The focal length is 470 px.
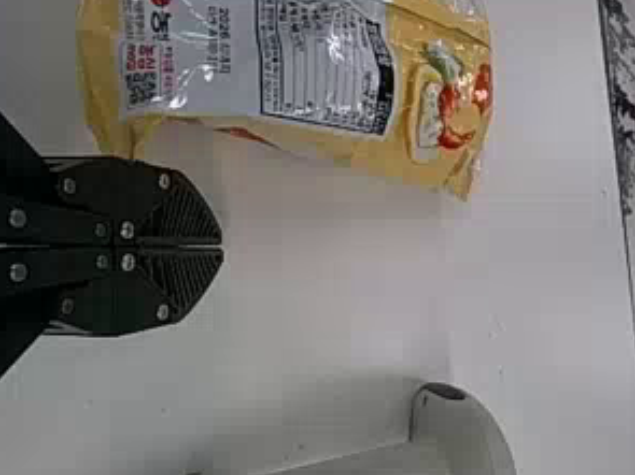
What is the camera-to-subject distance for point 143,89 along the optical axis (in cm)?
17.2

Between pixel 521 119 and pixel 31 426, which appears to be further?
pixel 521 119

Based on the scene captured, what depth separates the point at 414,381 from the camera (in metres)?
0.283

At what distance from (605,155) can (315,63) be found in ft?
1.244

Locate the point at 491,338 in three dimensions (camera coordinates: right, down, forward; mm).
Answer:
(126, 73, 324)

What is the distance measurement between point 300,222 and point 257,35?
101 mm

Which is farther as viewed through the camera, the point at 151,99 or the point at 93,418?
the point at 93,418

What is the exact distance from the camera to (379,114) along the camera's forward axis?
0.207m

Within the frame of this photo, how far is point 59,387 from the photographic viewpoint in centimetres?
19.2

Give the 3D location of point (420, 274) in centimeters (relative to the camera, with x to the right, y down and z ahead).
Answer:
(6.7, 2.4, 29.6)

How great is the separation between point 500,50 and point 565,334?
0.241m

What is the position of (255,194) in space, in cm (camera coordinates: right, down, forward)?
(-3.1, -2.2, 24.3)

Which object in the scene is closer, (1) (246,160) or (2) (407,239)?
(1) (246,160)

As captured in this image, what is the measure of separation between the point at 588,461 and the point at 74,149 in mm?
434

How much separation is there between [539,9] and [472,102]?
234mm

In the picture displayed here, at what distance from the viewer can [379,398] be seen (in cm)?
26.8

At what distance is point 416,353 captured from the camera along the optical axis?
0.940 ft

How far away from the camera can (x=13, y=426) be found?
0.601 ft

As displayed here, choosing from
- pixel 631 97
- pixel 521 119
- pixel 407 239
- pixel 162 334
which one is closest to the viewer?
pixel 162 334

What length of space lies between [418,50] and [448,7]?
0.124ft

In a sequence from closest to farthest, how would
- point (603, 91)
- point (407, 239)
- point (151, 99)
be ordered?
point (151, 99) < point (407, 239) < point (603, 91)

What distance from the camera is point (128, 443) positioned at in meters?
0.201

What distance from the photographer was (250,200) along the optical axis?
24.2 cm
